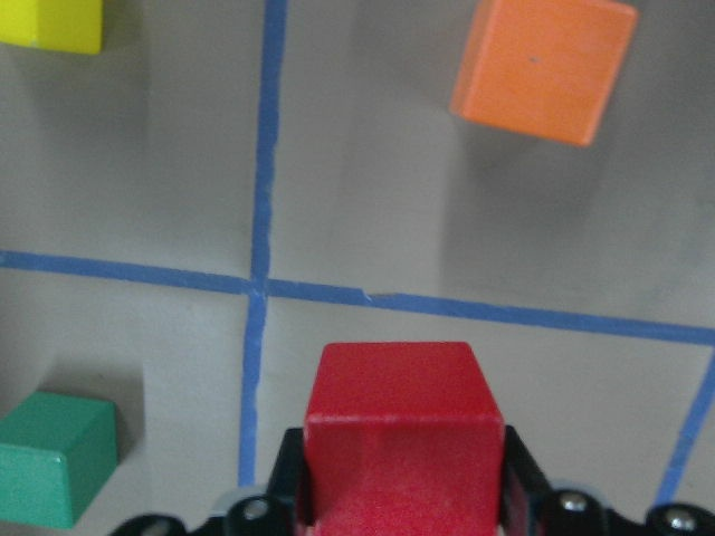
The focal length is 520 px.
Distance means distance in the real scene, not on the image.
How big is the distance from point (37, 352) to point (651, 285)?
33.1cm

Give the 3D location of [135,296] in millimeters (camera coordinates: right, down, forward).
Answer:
(-119, 15, 276)

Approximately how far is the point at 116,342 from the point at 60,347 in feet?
0.109

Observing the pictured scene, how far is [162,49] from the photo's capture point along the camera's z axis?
0.235 m

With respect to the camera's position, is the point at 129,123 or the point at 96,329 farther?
the point at 96,329

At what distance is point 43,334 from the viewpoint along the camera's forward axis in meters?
0.287

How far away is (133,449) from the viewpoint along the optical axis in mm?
309

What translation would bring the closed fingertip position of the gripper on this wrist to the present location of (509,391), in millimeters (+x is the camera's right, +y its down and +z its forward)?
(70, 10, 124)

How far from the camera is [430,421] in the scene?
12.4cm

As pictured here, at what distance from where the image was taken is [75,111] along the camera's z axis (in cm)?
24.6

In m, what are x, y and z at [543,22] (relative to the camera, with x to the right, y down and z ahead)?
(0.064, -0.085, 0.180)

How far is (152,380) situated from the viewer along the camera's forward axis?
0.293 metres

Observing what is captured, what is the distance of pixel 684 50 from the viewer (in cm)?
22.4

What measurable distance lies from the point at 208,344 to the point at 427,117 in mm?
165

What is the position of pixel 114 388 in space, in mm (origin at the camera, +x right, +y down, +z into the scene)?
(-140, 68, 296)

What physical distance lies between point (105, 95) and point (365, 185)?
5.07 inches

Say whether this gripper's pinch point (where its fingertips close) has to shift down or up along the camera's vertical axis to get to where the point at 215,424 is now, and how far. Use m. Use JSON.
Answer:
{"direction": "down", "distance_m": 0.033}

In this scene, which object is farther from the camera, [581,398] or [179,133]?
[581,398]

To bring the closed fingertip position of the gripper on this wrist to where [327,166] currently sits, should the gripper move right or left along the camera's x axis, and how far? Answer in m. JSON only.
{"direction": "left", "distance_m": 0.027}

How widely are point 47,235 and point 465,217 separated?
0.213 m

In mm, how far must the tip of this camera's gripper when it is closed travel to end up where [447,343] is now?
38

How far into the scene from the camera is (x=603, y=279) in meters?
0.260

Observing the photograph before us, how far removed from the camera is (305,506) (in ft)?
0.429

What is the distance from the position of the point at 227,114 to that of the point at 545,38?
14.1 centimetres

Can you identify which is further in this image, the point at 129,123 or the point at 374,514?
the point at 129,123

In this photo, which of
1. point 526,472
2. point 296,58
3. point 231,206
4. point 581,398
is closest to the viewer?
point 526,472

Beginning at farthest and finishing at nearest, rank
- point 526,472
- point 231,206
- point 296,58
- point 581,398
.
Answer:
1. point 581,398
2. point 231,206
3. point 296,58
4. point 526,472
